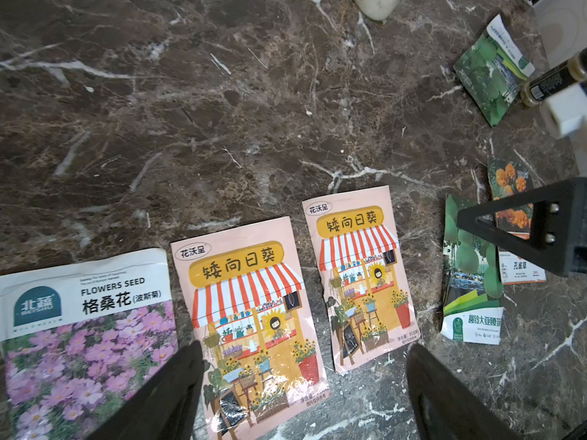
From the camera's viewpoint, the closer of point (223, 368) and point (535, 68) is point (223, 368).
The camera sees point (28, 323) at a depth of 17.9 centimetres.
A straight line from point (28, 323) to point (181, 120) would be 18.7 centimetres long.
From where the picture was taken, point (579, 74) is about 34.9 centimetres away.
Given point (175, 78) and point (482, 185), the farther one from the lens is point (482, 185).
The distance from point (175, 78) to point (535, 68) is 62.1 centimetres.
